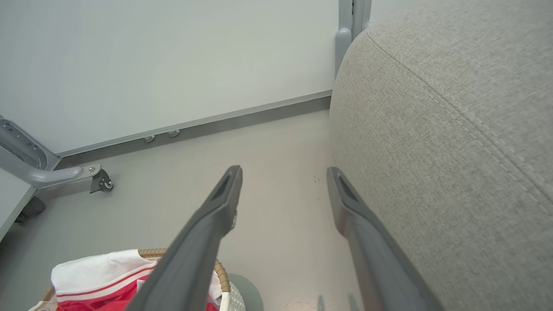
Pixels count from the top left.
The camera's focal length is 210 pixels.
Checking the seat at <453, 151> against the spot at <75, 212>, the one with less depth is the seat at <453, 151>.
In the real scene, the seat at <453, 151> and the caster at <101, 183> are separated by 77.3 centimetres, point to point.
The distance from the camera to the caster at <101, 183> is 59.5 centimetres.
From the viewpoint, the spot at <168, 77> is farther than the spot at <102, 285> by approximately 24.6 centimetres.
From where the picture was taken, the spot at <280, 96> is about 62.1 centimetres away.
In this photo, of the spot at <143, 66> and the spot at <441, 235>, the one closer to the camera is the spot at <441, 235>.
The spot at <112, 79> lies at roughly 53.0 centimetres from the camera.
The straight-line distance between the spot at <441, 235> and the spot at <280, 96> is 54.0 centimetres.
